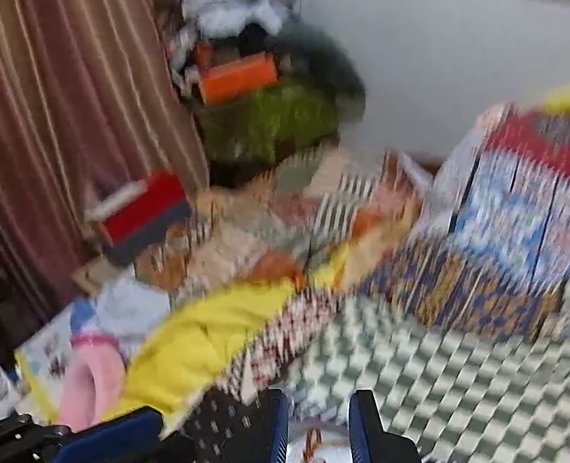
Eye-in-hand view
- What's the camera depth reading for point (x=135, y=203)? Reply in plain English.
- Close to 112.5 centimetres.
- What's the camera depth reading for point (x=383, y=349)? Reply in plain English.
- Close to 33.4 centimetres.
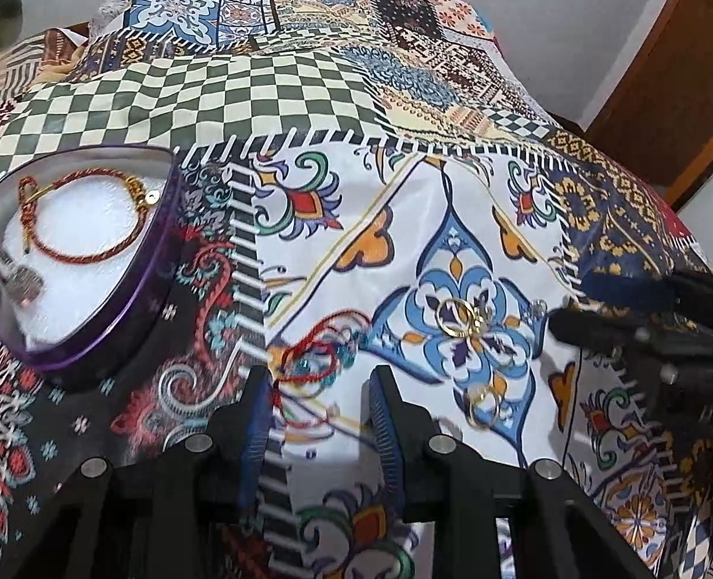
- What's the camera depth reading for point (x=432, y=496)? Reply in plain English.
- Close to 6.6 centimetres.
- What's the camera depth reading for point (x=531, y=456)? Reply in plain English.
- Close to 13.0 centimetres.
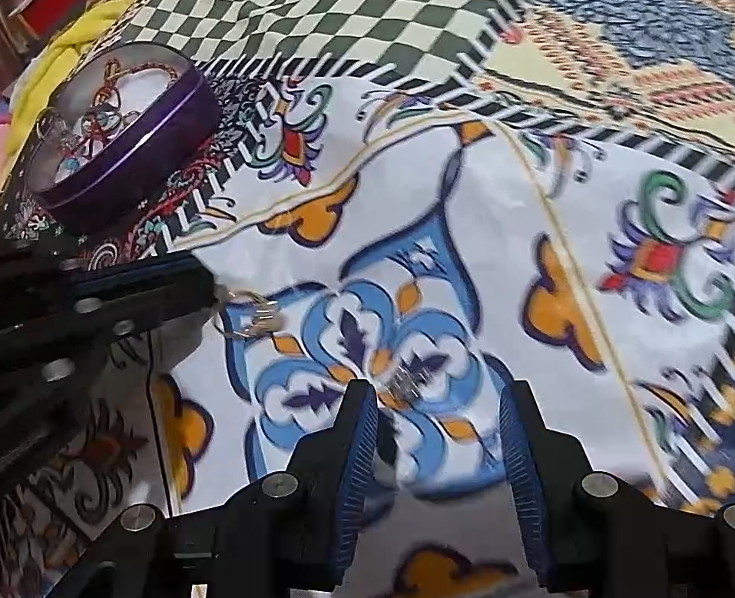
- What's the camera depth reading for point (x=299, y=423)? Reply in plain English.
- Close to 14.0 centimetres.
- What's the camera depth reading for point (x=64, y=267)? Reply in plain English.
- Close to 13.8 centimetres.
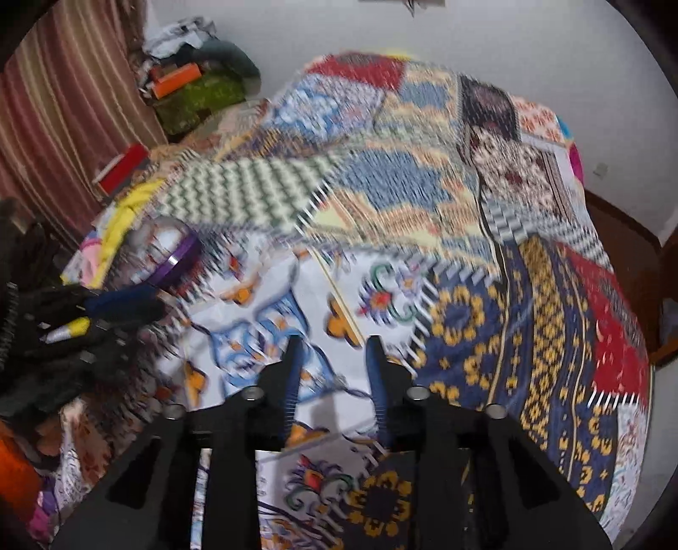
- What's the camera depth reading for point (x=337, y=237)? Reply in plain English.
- Close to 21.5 centimetres.
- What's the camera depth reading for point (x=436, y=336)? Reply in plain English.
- Close to 16.8 centimetres.
